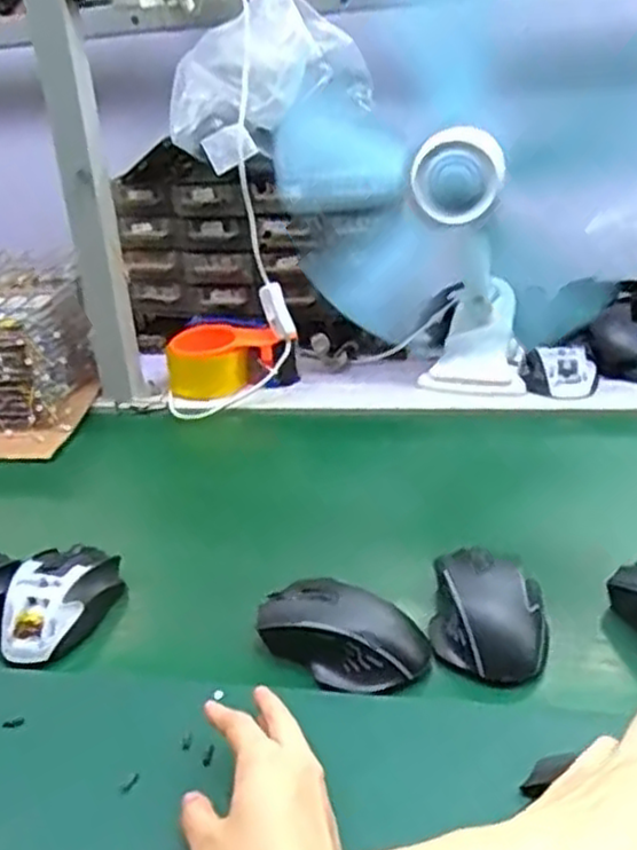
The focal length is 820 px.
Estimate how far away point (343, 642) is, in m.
0.524
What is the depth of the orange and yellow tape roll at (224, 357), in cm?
92.7
